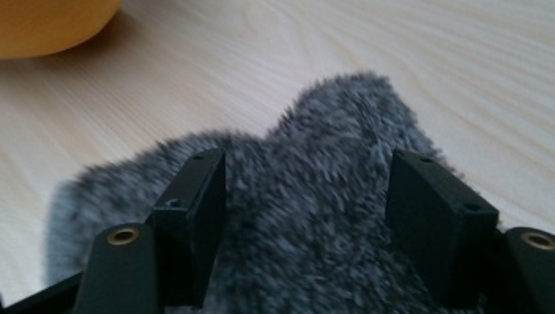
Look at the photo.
- Tell me the distance from the viewpoint to the grey fuzzy cloth located at 317,196. In cm, please. Digits only.
= 8.8
- In three-dimensional space, how far apart are the grey fuzzy cloth located at 317,196 and the spot at pixel 126,59? In cm, please. Digits only.
= 14.3
- The spot at pixel 311,157 or the spot at pixel 131,147, farther from camera?
= spot at pixel 131,147
